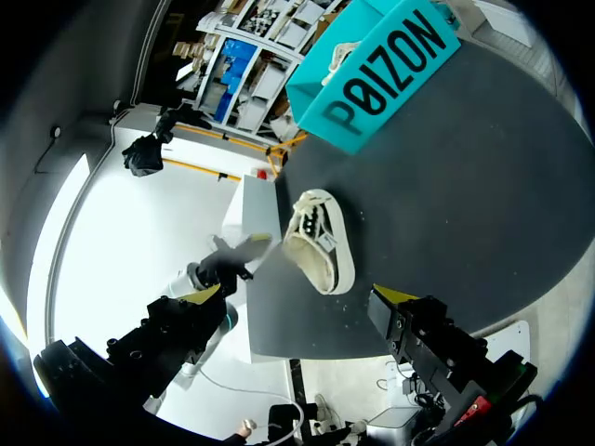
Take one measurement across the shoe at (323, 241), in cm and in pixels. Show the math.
Real span ≈ 13.4 cm
Edge pixels: (283, 251), (346, 237)
Span in the image = sqrt((346 - 283)^2 + (251 - 237)^2) = 65 px
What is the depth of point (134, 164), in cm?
117.6
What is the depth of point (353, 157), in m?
0.427
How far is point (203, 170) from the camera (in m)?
1.565
